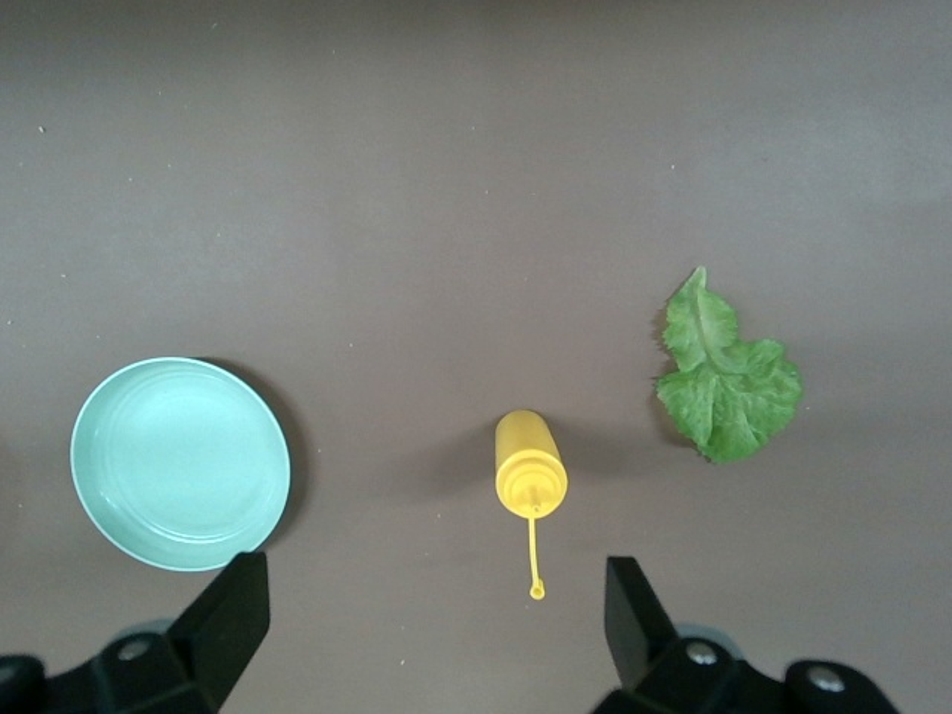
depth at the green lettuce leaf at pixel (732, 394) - 50.4 centimeters
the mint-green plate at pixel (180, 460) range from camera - 53.1 centimeters
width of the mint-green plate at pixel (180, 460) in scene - 19.8 centimeters
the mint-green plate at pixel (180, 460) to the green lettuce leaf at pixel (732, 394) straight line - 50.4 centimeters
